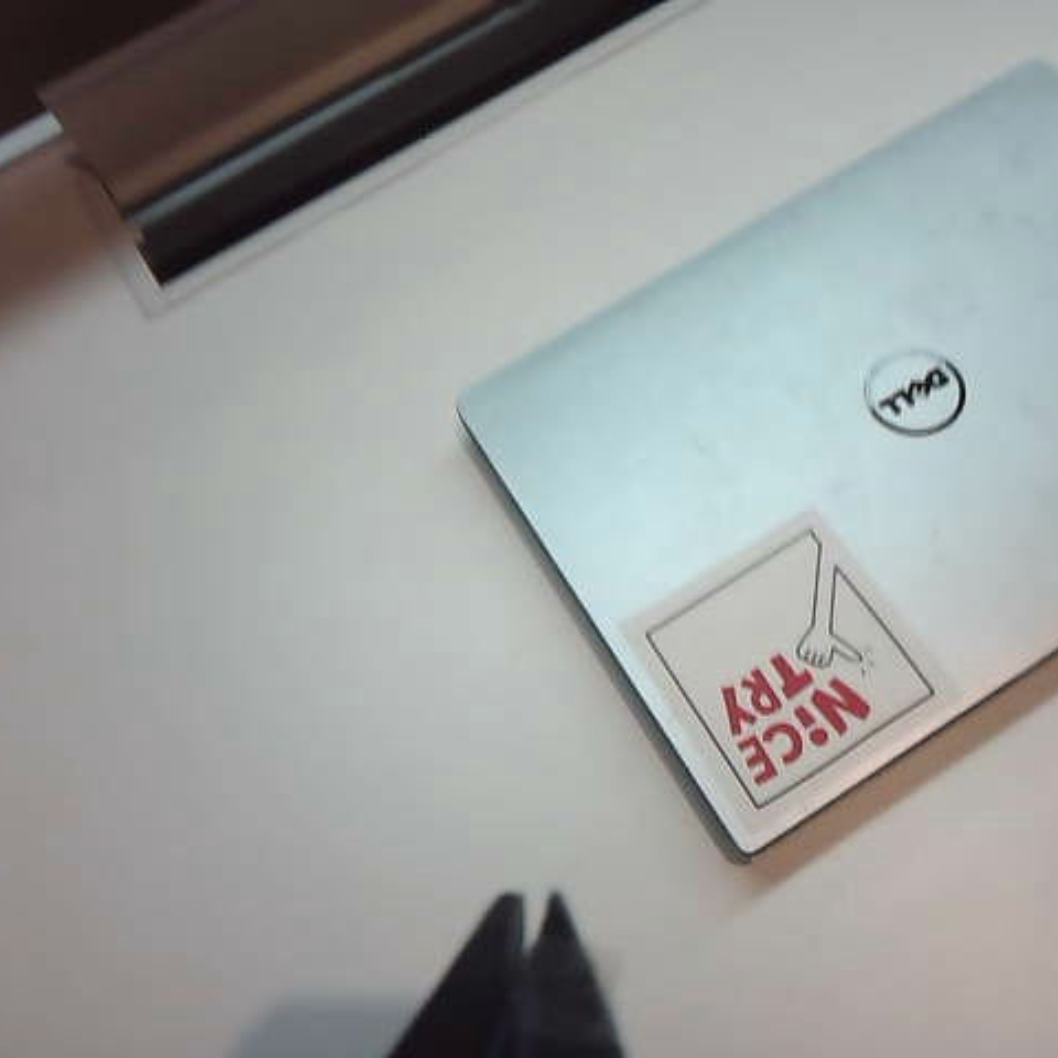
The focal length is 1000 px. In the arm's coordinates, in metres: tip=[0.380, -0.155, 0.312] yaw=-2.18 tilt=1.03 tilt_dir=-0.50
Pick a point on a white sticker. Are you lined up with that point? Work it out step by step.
White sticker: pixel (792, 686)
Going straight down, the gripper lands at: (734, 1055)
Gap right in the picture ≈ 0.026 m
Gap up in the picture ≈ 0.118 m
Picture right, in the arm's axes = (cos(yaw), sin(yaw)) = (cos(-2.18), sin(-2.18)) = (-0.572, -0.820)
Picture up, in the arm's axes = (-sin(yaw), cos(yaw)) = (0.820, -0.572)
Move = gap right × picture right + gap up × picture up = 0.026 × (-0.572, -0.820) + 0.118 × (0.820, -0.572) = (0.082, -0.089) m
Target = tip + move = (0.380, -0.155) + (0.082, -0.089) = (0.462, -0.244) m
Length of the move = √(0.082² + (-0.089)²) = 0.121 m
Lined up (within 0.02 m)? 0.121 ≥ 0.02, so no
